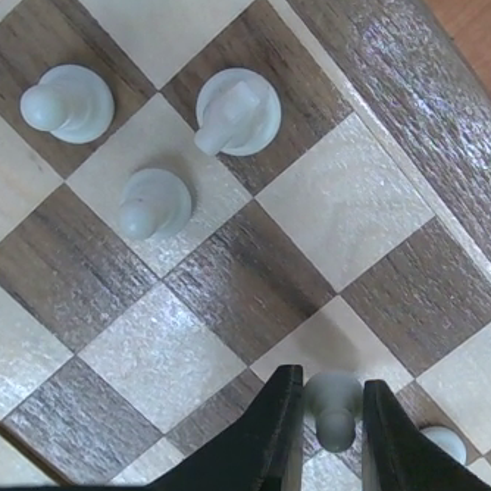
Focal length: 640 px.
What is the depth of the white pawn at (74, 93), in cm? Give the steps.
Actual size ≈ 1.5 cm
Edges: (54, 134), (86, 70)
Size in the image = √((86 − 54)² + (134 − 70)²) = 72 px
Depth = focal length × actual size / size in the image = 640 × 1.5 / 72 = 13.3 cm
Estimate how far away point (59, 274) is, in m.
0.150
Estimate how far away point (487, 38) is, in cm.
16.0
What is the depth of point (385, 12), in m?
0.134
